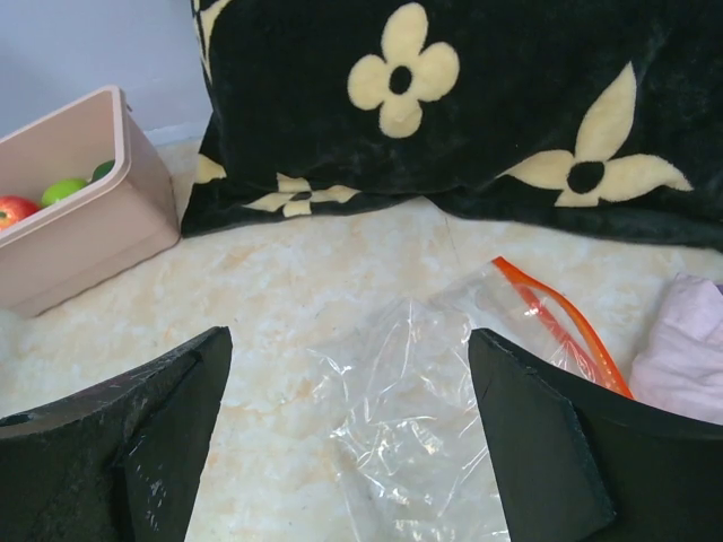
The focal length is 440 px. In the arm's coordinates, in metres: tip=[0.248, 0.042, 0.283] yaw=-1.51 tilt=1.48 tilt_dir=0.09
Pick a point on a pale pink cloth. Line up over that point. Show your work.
Pale pink cloth: pixel (676, 377)
Going straight down, the gripper lands at: (445, 478)
Gap right in the picture ≈ 0.178 m
Gap up in the picture ≈ 0.051 m
Picture right, in the arm's axes = (cos(yaw), sin(yaw)) = (cos(-1.51), sin(-1.51)) = (0.061, -0.998)
Picture up, in the arm's axes = (-sin(yaw), cos(yaw)) = (0.998, 0.061)
Move = gap right × picture right + gap up × picture up = 0.178 × (0.061, -0.998) + 0.051 × (0.998, 0.061) = (0.062, -0.175) m
Target = tip + move = (0.248, 0.042) + (0.062, -0.175) = (0.310, -0.133) m
Length of the move = √(0.062² + (-0.175)²) = 0.186 m
Lined up already (within 0.02 m)? 0.186 ≥ 0.02, so no
